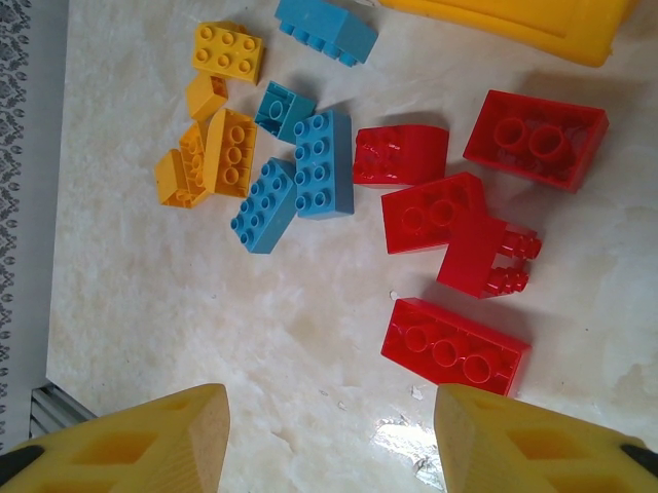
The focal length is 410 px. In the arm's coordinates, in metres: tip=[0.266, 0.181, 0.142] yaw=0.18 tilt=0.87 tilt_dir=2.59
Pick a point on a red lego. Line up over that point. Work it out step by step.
Red lego: pixel (545, 141)
Spot straight below the gripper: (495, 347)
Offset right in the image ≈ 0.022 m
Offset up in the image ≈ 0.088 m
Image right, in the arm's axes = (cos(yaw), sin(yaw)) = (cos(0.18), sin(0.18)) = (0.984, 0.179)
Image up, in the arm's axes = (-sin(yaw), cos(yaw)) = (-0.179, 0.984)
Move = offset right · image right + offset up · image up = 0.022 · (0.984, 0.179) + 0.088 · (-0.179, 0.984) = (0.006, 0.091) m
Target = tip + move = (0.266, 0.181) + (0.006, 0.091) = (0.272, 0.272) m
Distance to move = √(0.006² + 0.091²) = 0.091 m
Lined up before the move (within 0.02 m)? 0.091 ≥ 0.02, so no
